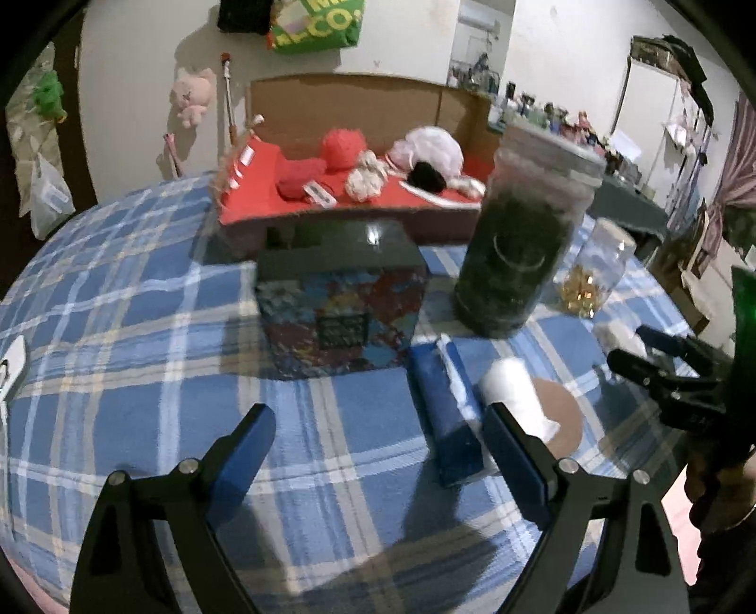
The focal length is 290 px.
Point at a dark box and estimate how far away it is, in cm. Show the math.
Position in the image: (339, 291)
Opposite edges: (258, 305), (425, 288)
Span in the image = sqrt((425 - 258)^2 + (305 - 288)^2) = 168 px
Physical span: about 6.7 cm
Depth = focal length * physical span / span in the image = 290 * 6.7 / 168 = 11.6 cm
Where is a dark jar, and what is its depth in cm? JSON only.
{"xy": [544, 180], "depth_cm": 10.3}
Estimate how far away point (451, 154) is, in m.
0.33
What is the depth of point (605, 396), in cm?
15.4
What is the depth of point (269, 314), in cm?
10.8
